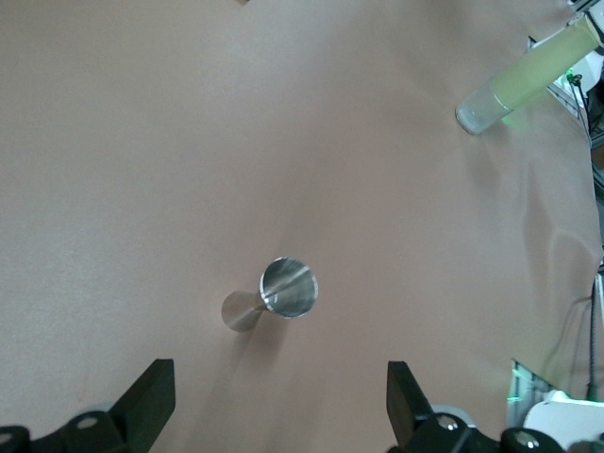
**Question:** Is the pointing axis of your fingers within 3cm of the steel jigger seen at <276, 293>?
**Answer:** Yes

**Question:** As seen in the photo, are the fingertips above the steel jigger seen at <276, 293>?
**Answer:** No.

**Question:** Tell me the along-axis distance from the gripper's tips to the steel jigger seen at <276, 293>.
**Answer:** Around 114mm to go.

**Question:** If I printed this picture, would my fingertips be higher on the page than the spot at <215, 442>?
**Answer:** Yes.

